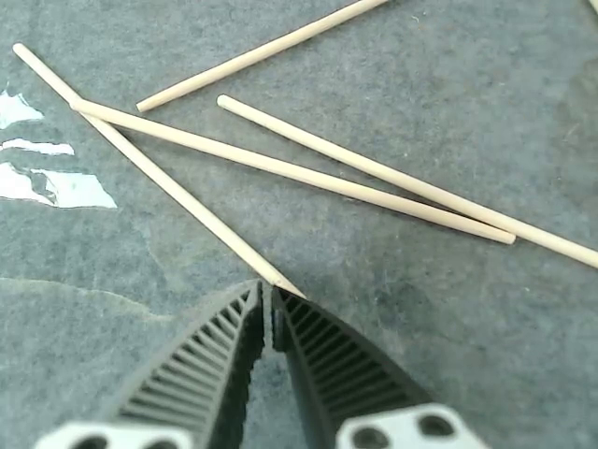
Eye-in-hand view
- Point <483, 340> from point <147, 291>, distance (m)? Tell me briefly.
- Approximately 0.127 metres.
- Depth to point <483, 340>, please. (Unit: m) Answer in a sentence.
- That's 0.156 metres.
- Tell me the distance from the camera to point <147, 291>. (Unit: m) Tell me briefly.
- About 0.161 metres from the camera.
